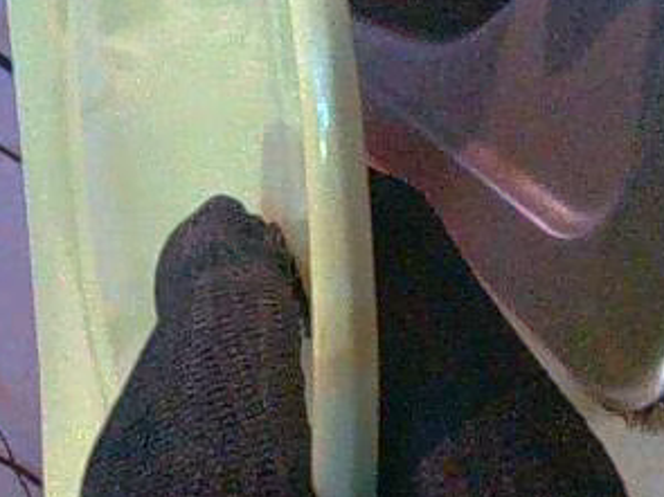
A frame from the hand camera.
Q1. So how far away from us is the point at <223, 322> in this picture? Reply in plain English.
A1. In this image, the depth of the point at <223, 322> is roughly 72 mm.

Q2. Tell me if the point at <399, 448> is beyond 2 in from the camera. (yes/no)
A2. yes

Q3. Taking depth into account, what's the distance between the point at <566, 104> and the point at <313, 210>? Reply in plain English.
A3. The point at <566, 104> and the point at <313, 210> are 115 mm apart.

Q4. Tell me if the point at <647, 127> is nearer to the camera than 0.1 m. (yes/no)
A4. no

